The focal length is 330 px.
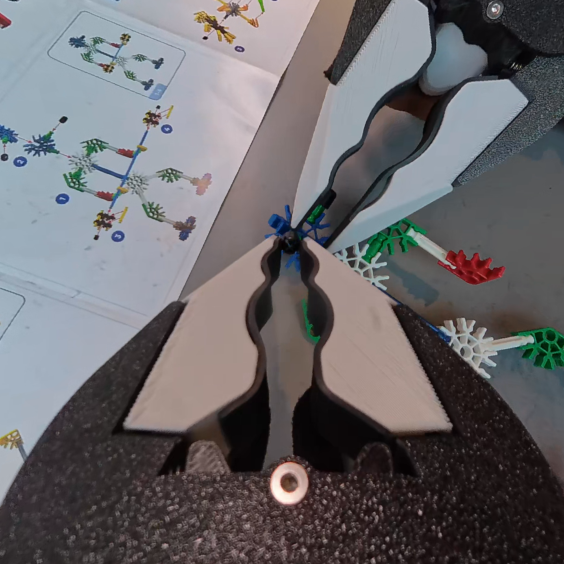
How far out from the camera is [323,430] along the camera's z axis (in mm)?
78

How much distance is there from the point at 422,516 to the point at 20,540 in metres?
0.060

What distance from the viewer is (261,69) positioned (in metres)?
0.230

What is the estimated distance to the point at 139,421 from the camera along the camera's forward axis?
0.067 metres

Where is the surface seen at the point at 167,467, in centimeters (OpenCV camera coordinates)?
(-2.0, 3.3, 6.0)

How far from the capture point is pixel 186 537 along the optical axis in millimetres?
47

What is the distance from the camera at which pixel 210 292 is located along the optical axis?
0.102 m

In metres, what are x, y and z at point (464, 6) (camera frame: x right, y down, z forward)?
(0.070, -0.106, 0.120)

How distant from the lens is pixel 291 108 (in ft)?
0.744

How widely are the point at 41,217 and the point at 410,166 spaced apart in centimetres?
19.5

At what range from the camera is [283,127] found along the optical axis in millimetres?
222

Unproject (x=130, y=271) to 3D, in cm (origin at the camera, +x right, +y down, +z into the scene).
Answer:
(-8.4, -0.6, 18.5)

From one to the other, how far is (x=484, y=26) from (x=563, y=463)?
232 millimetres

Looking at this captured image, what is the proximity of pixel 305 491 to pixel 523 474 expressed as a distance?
0.126 feet

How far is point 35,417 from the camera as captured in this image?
0.162 metres

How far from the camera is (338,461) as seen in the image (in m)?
0.172

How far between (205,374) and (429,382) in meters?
0.051
